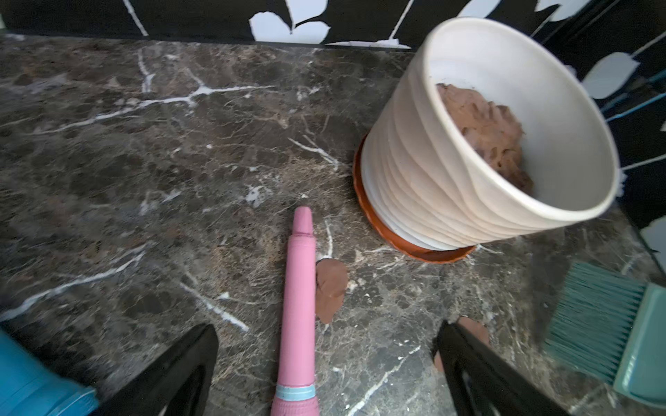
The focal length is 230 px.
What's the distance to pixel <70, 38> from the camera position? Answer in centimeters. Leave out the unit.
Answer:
30.6
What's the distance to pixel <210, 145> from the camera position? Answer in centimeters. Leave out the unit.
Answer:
30.3
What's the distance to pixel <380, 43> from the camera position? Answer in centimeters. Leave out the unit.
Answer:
48.2
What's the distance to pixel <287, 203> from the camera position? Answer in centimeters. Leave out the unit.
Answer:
30.3
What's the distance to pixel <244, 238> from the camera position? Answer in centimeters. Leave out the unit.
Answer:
27.5
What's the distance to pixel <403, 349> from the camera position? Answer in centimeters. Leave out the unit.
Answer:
27.7
